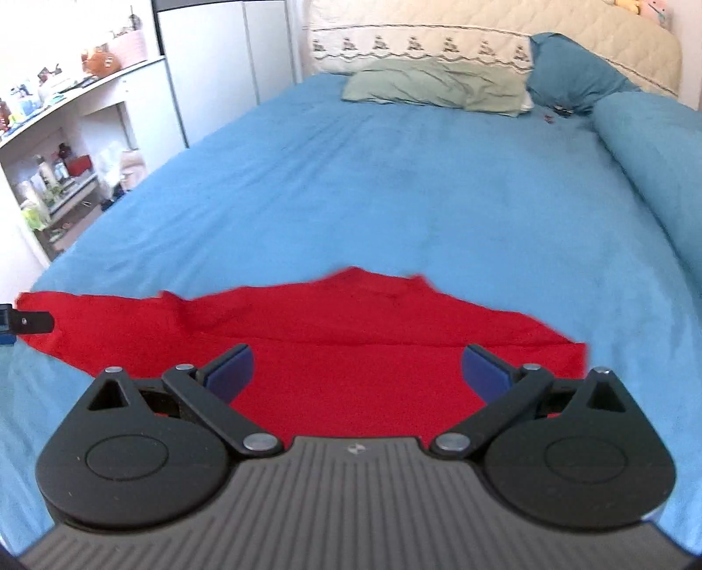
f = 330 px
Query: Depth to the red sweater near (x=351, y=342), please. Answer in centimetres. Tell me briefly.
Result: The red sweater near (x=351, y=342) sits about 35.4 centimeters away.
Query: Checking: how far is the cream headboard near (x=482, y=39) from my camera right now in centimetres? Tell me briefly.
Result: Estimated at 92.7 centimeters.
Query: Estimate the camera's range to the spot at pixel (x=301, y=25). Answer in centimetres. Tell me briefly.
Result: The spot at pixel (x=301, y=25) sits about 120.9 centimeters away.
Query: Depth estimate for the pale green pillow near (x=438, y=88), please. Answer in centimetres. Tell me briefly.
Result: The pale green pillow near (x=438, y=88) sits about 90.8 centimeters away.
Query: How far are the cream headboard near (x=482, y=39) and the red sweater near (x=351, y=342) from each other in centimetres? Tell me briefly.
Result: Around 125.0 centimeters, point to point.
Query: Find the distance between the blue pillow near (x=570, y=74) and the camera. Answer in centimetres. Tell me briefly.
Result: Approximately 80.4 centimeters.
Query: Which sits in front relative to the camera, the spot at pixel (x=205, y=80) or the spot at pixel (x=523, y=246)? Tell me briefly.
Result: The spot at pixel (x=523, y=246) is closest.
